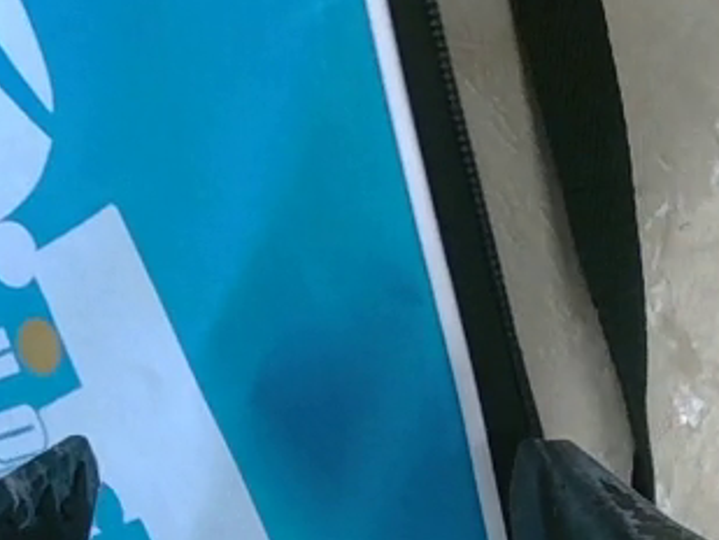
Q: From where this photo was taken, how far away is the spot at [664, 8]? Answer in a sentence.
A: From the look of it, the spot at [664, 8] is 22.1cm from the camera.
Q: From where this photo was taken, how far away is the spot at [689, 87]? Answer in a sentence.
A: From the look of it, the spot at [689, 87] is 22.1cm from the camera.
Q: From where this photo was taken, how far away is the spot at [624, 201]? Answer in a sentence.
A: From the look of it, the spot at [624, 201] is 22.3cm from the camera.
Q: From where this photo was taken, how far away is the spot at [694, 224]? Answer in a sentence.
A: From the look of it, the spot at [694, 224] is 22.2cm from the camera.
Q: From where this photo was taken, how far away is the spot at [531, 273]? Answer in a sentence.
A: From the look of it, the spot at [531, 273] is 22.7cm from the camera.
